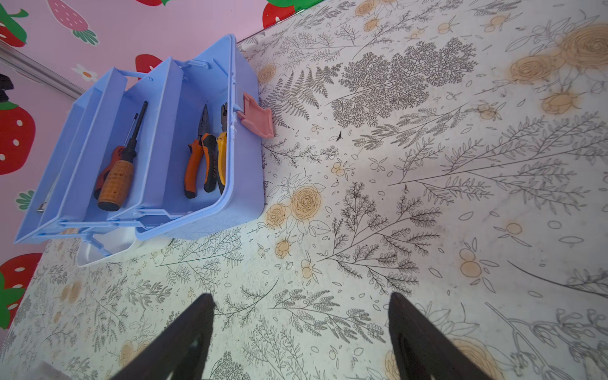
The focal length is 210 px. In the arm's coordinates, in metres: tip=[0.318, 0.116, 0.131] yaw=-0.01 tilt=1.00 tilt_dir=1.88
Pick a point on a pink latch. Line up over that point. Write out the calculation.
Pink latch: at (257, 114)
Spot straight below the gripper: (356, 301)
Offset right in the image ≈ -0.106 m
Offset up in the image ≈ 0.219 m
Image right, in the arm's axes = (cos(yaw), sin(yaw)) = (cos(-0.01), sin(-0.01)) = (1.000, -0.010)
Image up, in the arm's axes = (-sin(yaw), cos(yaw)) = (0.010, 1.000)
Move = offset right * image right + offset up * image up = -0.106 * (1.000, -0.010) + 0.219 * (0.010, 1.000) = (-0.104, 0.220) m
New position = tip + move = (0.318, 0.116) + (-0.104, 0.220) = (0.214, 0.336) m
Length of the move = sqrt((-0.104)^2 + 0.220^2) = 0.243 m
Lined up to begin with (within 0.02 m)? 0.243 >= 0.02, so no
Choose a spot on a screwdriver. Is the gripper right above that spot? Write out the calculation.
Screwdriver: at (121, 165)
Spot straight below the gripper: (356, 301)
Offset right in the image ≈ -0.278 m
Offset up in the image ≈ 0.153 m
Image right, in the arm's axes = (cos(yaw), sin(yaw)) = (cos(-0.01), sin(-0.01)) = (1.000, -0.010)
Image up, in the arm's axes = (-sin(yaw), cos(yaw)) = (0.010, 1.000)
Move = offset right * image right + offset up * image up = -0.278 * (1.000, -0.010) + 0.153 * (0.010, 1.000) = (-0.276, 0.156) m
New position = tip + move = (0.318, 0.116) + (-0.276, 0.156) = (0.042, 0.272) m
Length of the move = sqrt((-0.276)^2 + 0.156^2) = 0.317 m
Lined up (within 0.02 m)? 0.317 >= 0.02, so no
